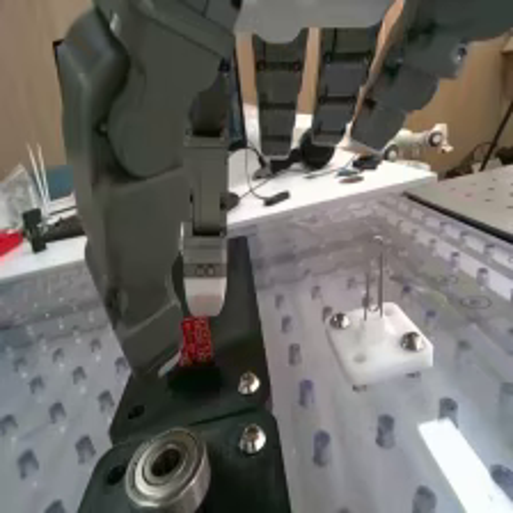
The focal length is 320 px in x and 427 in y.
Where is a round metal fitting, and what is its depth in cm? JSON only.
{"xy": [182, 477], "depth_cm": 8.6}
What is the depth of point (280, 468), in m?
0.102
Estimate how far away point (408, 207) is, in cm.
31.7
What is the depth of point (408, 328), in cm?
14.9
